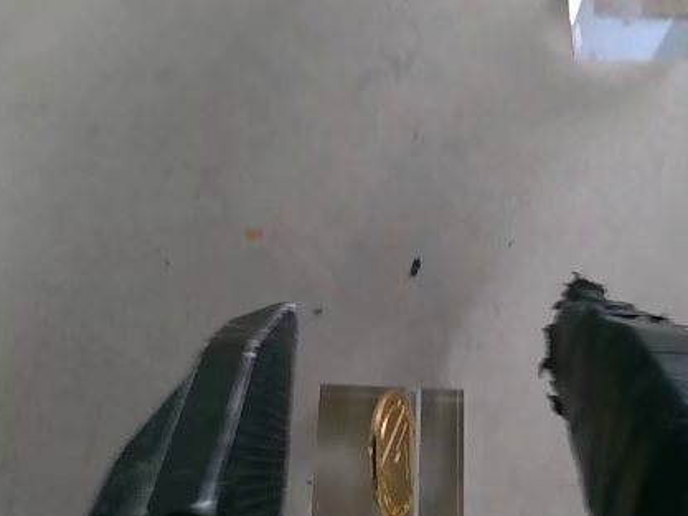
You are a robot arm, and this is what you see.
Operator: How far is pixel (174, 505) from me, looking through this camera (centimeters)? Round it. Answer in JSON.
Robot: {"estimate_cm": 6}
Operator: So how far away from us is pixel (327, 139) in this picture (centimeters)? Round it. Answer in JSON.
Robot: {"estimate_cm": 17}
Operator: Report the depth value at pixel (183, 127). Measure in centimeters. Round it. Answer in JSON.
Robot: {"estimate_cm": 17}
